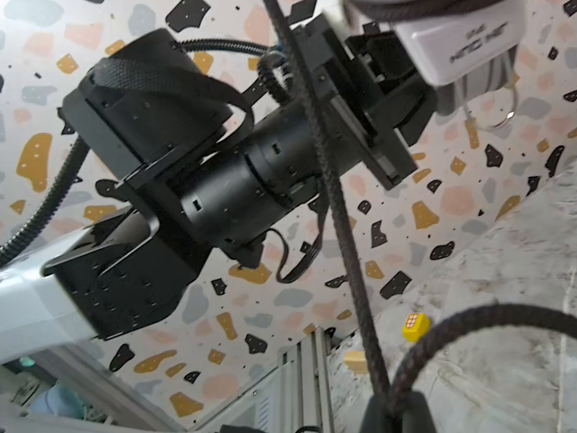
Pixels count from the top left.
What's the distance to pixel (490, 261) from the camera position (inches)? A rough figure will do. That's 21 inches.
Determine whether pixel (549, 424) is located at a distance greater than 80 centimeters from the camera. No
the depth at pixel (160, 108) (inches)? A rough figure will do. It's roughly 10 inches from the lens.
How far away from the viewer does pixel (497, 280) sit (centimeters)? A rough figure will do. I'd say 51 centimeters.
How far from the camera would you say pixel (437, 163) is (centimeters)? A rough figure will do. It's about 63 centimeters away.
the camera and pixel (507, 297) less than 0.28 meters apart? No
